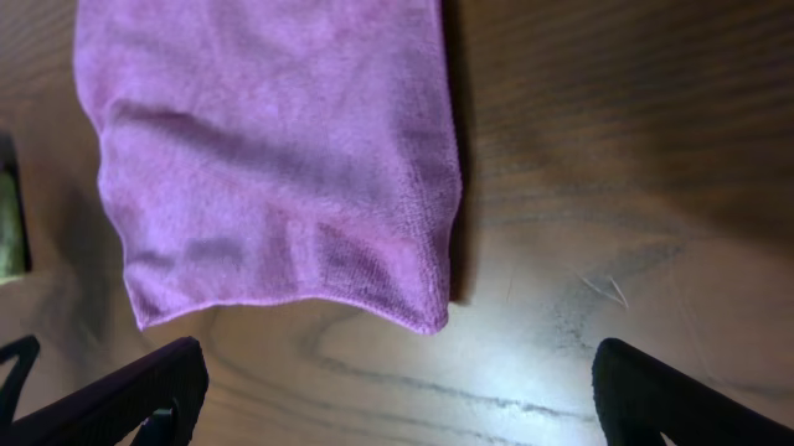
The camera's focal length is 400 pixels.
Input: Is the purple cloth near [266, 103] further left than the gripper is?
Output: yes
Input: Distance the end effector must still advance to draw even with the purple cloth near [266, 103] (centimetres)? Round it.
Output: 15 cm
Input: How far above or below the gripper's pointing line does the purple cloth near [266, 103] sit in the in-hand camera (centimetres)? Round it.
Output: up 4 cm
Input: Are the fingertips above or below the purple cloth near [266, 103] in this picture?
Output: below
